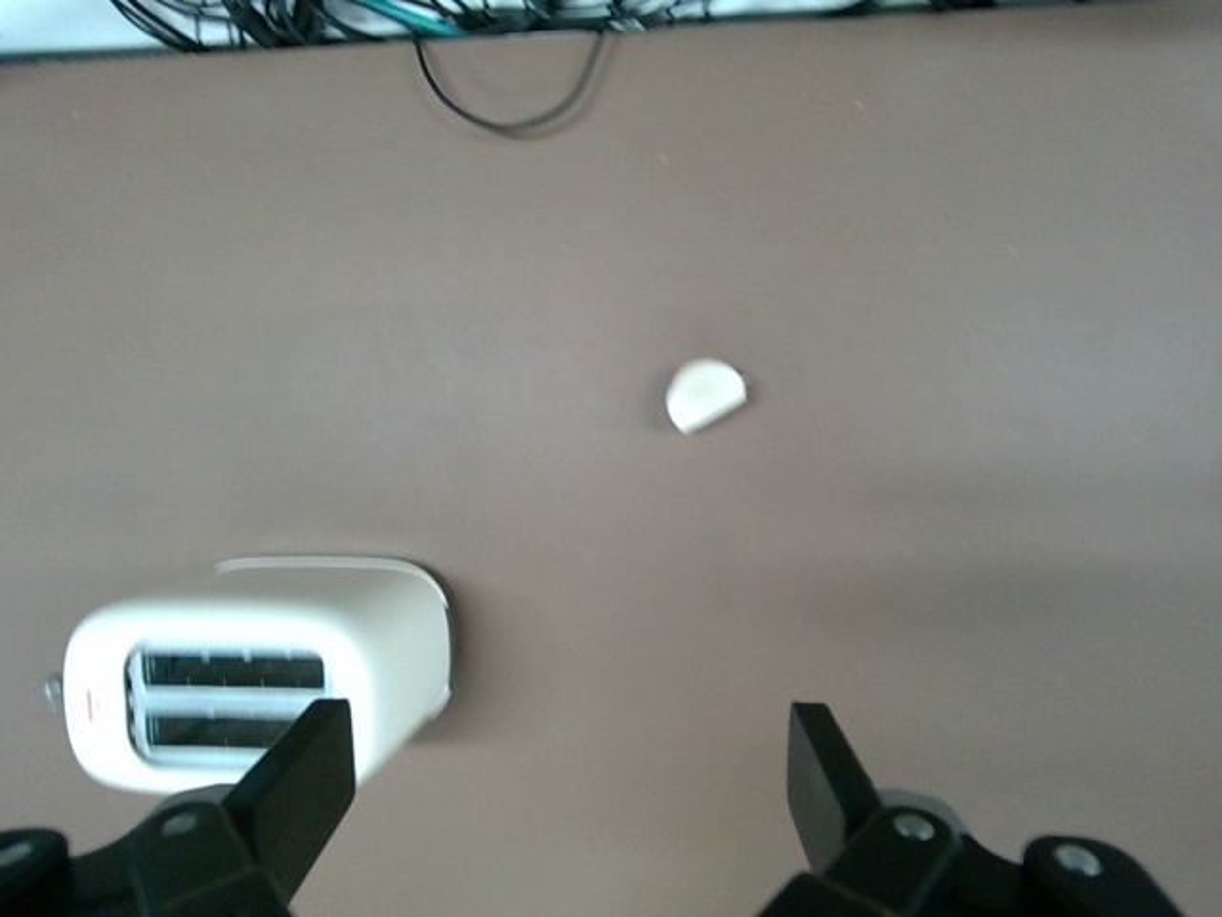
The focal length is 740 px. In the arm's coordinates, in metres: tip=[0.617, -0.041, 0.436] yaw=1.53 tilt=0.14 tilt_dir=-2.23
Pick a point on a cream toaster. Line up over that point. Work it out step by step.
Cream toaster: pixel (268, 671)
Spot straight below the gripper: (668, 539)
Error right in the image ≈ -0.267 m
Error up in the image ≈ -0.074 m
Image right, in the arm's axes = (cos(yaw), sin(yaw)) = (cos(1.53), sin(1.53)) = (0.041, 0.999)
Image up, in the arm's axes = (-sin(yaw), cos(yaw)) = (-0.999, 0.041)
Move = error right × image right + error up × image up = -0.267 × (0.041, 0.999) + (-0.074) × (-0.999, 0.041) = (0.063, -0.270) m
Target = tip + move = (0.617, -0.041) + (0.063, -0.270) = (0.680, -0.311) m
Distance to move = √(0.063² + (-0.270)²) = 0.277 m
Lined up before the move (within 0.02 m)? 0.277 ≥ 0.02, so no
